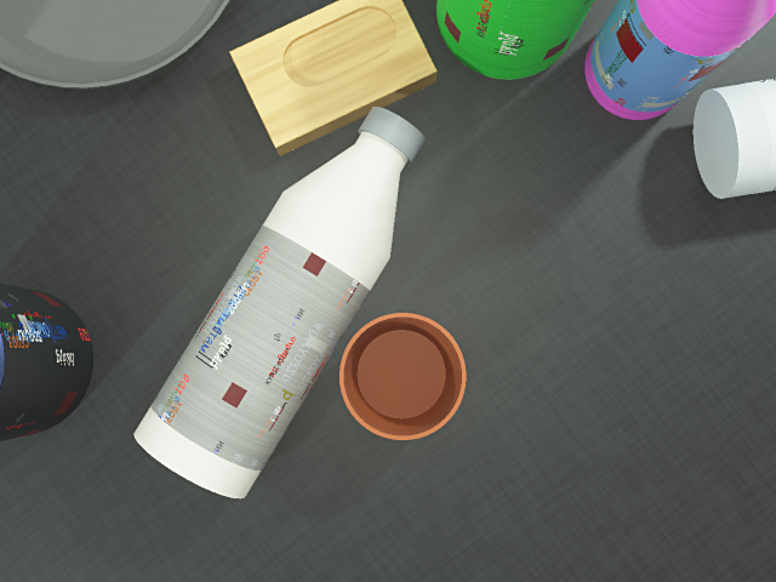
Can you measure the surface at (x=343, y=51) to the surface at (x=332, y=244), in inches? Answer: 4.5
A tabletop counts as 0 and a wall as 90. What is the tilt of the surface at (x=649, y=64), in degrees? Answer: 90
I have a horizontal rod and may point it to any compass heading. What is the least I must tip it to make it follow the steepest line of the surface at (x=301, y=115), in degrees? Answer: 0
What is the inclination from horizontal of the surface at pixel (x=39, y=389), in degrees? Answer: 90
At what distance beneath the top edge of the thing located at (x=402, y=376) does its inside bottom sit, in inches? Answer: 2.1
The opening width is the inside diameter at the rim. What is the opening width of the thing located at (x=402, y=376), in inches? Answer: 2.1
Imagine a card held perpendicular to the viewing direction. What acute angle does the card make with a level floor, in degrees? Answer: 4
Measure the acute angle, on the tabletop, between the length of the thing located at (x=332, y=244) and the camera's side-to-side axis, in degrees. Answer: 59
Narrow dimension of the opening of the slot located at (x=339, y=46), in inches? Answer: 1.1
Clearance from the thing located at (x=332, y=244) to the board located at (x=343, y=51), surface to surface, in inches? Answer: 0.4
